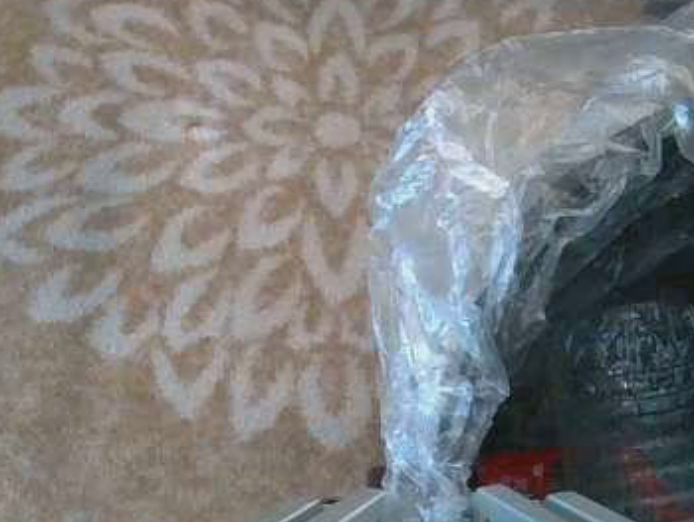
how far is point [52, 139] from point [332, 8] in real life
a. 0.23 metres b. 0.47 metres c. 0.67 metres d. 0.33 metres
a. 0.23 metres
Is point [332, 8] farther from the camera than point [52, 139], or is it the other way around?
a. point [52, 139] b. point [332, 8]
b. point [332, 8]
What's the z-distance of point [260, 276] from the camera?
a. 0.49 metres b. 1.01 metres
a. 0.49 metres
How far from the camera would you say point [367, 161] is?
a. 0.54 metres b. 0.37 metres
a. 0.54 metres
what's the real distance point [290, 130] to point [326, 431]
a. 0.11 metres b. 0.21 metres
b. 0.21 metres
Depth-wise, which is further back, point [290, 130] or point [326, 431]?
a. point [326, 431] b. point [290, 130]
b. point [290, 130]
